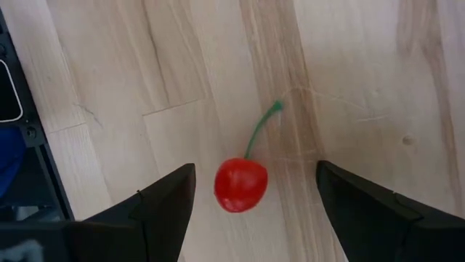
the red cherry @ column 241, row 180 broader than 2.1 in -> No.
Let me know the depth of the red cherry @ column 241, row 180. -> 3.9 in.
